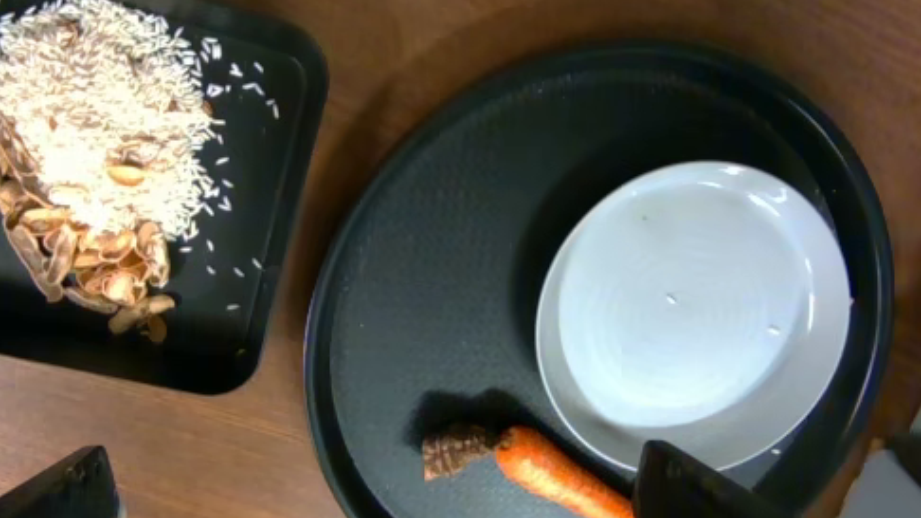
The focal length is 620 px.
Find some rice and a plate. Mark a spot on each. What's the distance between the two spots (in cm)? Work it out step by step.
Rice: at (82, 78), depth ≈ 30.1 cm
Plate: at (692, 325), depth ≈ 37.6 cm
Difference across the image ≈ 36.2 cm
Depth difference = 37.6 - 30.1 = 7.5 cm
Straight-line distance = √(difference across the image² + depth difference²) = √(36.2² + 7.5²) = 37.0 cm
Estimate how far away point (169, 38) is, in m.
0.31
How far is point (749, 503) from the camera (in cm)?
7.1
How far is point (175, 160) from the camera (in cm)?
31.9
